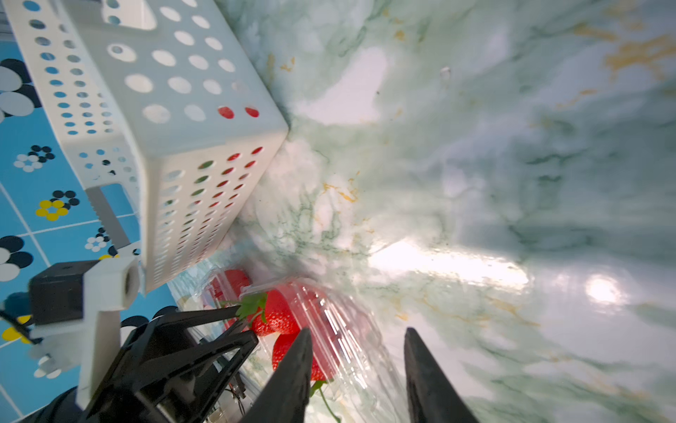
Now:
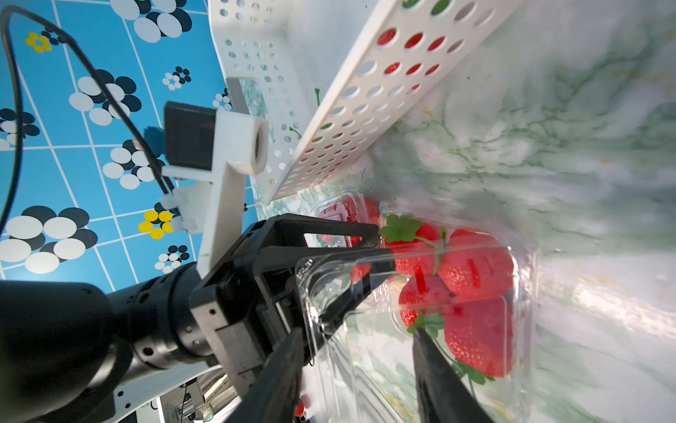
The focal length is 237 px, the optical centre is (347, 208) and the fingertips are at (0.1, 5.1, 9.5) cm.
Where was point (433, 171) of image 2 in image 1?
[264, 252]
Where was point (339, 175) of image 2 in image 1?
[215, 250]
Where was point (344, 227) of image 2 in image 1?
[218, 315]
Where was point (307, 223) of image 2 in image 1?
[186, 321]
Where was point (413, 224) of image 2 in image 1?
[256, 298]
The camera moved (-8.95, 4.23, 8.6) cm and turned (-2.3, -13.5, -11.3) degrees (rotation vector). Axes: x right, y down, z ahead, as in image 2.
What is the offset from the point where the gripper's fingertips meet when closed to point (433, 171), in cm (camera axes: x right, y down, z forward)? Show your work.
Same point in image 1: (264, 252)
Lens distortion: small
Corrected for the turn = (264, 252) rotated by (2.3, 13.5, 11.3) degrees = (317, 229)
Disparity in x = 317 − 433 = -116 px
Pixels from centre = 317 − 347 = -30 px
Depth = (focal length × move right − pixels from centre × move ahead) ÷ disparity = (237 × (-8.95) − (-30) × 8.6) ÷ (-116) = (-2121.15 − (-258)) ÷ (-116) = -1863.15 ÷ (-116) = 16.1 cm
Right of the camera ≈ 5.8 cm
Down from the camera ≈ -2.3 cm
From the fingertips = (right, down, depth) − fingertips = (5.8, -2.3, 16.1) − (0.1, 5.1, 9.5) = (5.7, -7.4, 6.6) cm
Would the fingertips close on that exact spot? no
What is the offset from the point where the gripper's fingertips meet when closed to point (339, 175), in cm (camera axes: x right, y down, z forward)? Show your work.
Same point in image 1: (215, 250)
Lens distortion: small
Corrected for the turn = (215, 250) rotated by (2.3, 13.5, 11.3) degrees = (277, 218)
Disparity in x = 277 − 339 = -62 px
Pixels from centre = 277 − 347 = -70 px
Depth = (focal length × move right − pixels from centre × move ahead) ÷ disparity = (237 × (-8.95) − (-70) × 8.6) ÷ (-62) = (-2121.15 − (-602)) ÷ (-62) = -1519.15 ÷ (-62) = 24.5 cm
Right of the camera ≈ -0.9 cm
Down from the camera ≈ -3.2 cm
From the fingertips = (right, down, depth) − fingertips = (-0.9, -3.2, 24.5) − (0.1, 5.1, 9.5) = (-1.0, -8.3, 15.0) cm
Would the fingertips close on that exact spot? no
